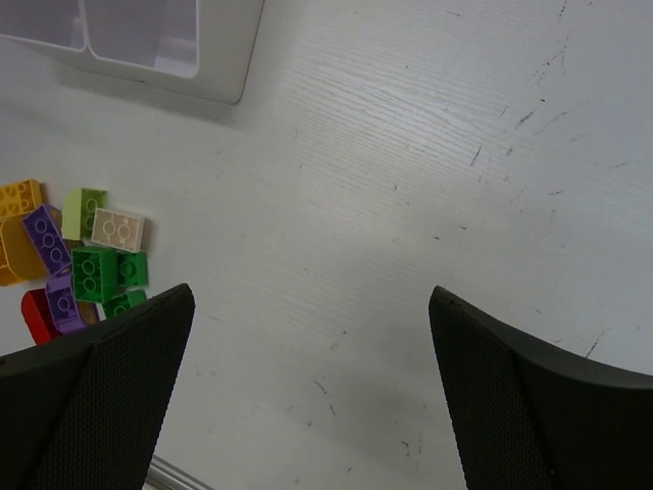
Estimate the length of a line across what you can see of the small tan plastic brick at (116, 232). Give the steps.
Real size ≈ 3.3 cm
Edges: (114, 247), (121, 212)
Size in pixels = √((121 − 114)² + (247 − 212)²) = 36 px
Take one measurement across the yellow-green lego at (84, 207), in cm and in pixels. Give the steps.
Real size ≈ 4.5 cm
Edges: (81, 238), (86, 189)
Size in pixels = √((86 − 81)² + (238 − 189)²) = 49 px
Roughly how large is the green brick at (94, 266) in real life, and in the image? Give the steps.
Real size ≈ 5.1 cm
Edges: (94, 247), (96, 303)
Size in pixels = √((96 − 94)² + (303 − 247)²) = 56 px
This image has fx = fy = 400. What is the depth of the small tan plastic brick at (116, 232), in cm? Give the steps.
Distance = focal length × real size / size in pixels = 400 × 3.3 / 36 = 36.7 cm
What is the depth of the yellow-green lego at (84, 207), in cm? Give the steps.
Distance = focal length × real size / size in pixels = 400 × 4.5 / 49 = 36.7 cm
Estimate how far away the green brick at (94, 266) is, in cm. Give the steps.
Distance = focal length × real size / size in pixels = 400 × 5.1 / 56 = 36.4 cm
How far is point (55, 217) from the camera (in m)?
0.38
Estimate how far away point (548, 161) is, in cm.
29.8
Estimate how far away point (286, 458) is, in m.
0.36
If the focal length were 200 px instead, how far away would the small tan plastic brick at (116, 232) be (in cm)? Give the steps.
Distance = focal length × real size / size in pixels = 200 × 3.3 / 36 = 18.3 cm
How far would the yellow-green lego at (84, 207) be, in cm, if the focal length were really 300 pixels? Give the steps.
Distance = focal length × real size / size in pixels = 300 × 4.5 / 49 = 27.6 cm
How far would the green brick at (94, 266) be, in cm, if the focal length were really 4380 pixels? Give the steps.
Distance = focal length × real size / size in pixels = 4380 × 5.1 / 56 = 398.9 cm
